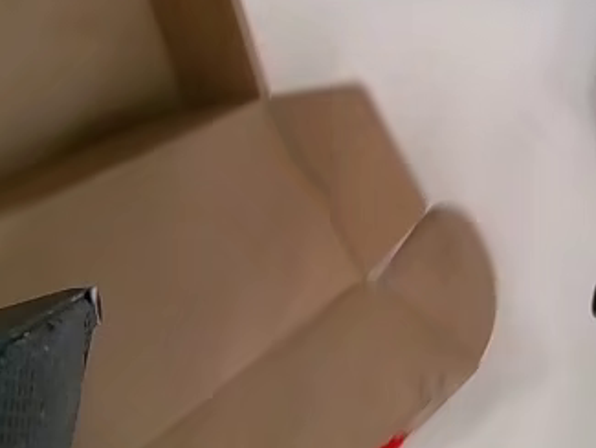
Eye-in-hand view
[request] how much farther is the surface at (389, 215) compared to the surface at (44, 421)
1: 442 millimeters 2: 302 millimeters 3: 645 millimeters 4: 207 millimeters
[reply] 4
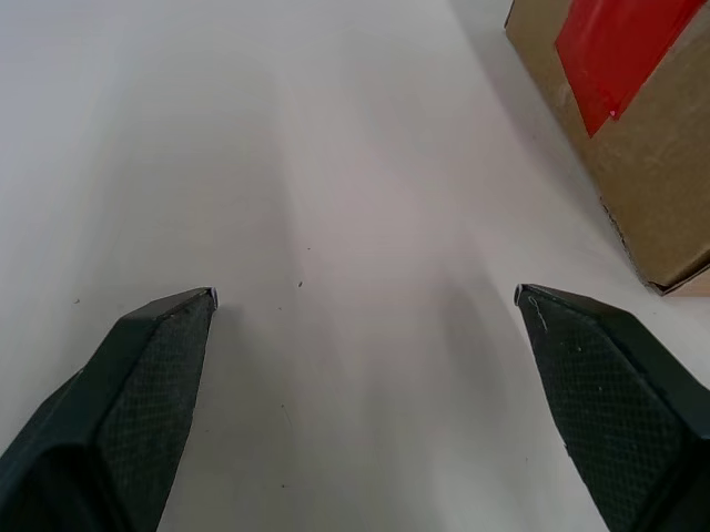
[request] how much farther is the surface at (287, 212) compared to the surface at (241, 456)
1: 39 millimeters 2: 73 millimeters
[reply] 1
